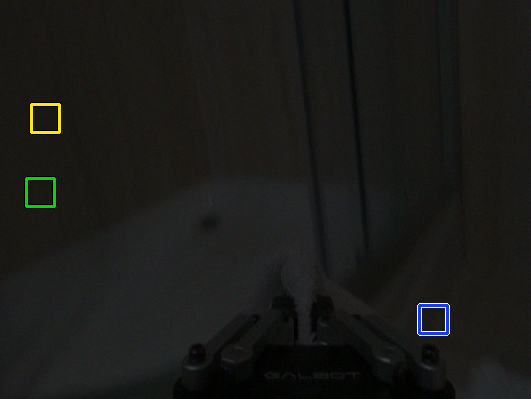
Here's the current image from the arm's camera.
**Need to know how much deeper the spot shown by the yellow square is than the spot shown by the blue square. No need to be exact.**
Approximately 0.29 meters.

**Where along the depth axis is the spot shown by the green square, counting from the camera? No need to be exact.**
0.92 meters or so.

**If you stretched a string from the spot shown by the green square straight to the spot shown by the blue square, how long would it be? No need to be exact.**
0.95 meters or so.

